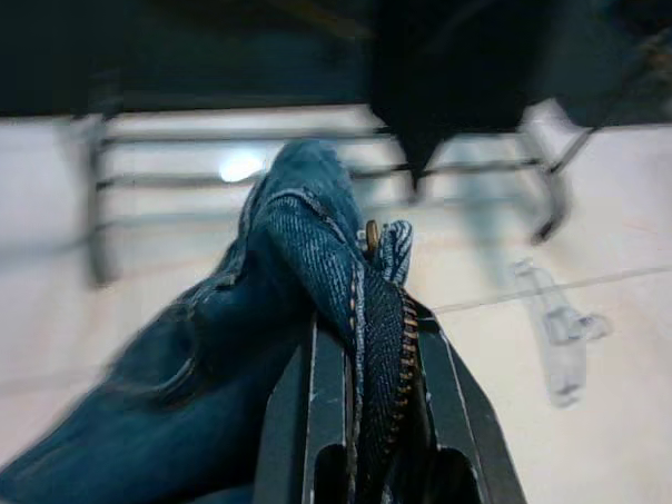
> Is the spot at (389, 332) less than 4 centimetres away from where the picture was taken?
no
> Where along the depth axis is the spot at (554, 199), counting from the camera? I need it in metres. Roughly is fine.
roughly 1.10 metres
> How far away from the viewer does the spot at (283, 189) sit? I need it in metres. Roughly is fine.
roughly 0.11 metres
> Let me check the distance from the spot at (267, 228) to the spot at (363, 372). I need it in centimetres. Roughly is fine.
roughly 4 centimetres
